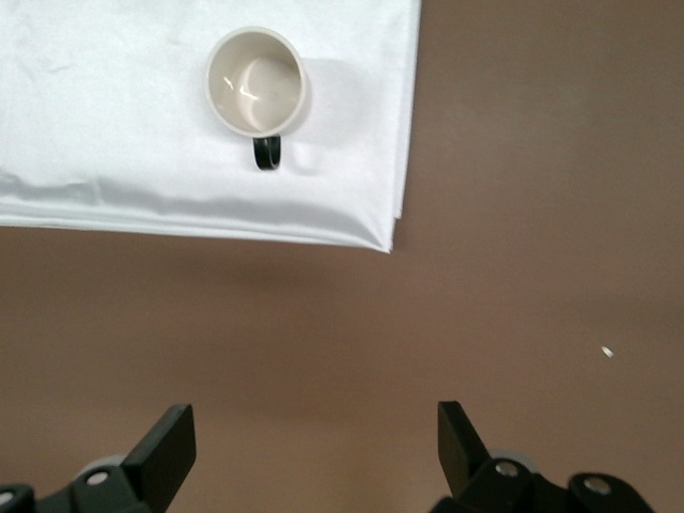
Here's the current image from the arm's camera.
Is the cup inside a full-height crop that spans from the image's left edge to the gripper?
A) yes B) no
A

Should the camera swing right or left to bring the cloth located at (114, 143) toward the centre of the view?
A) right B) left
B

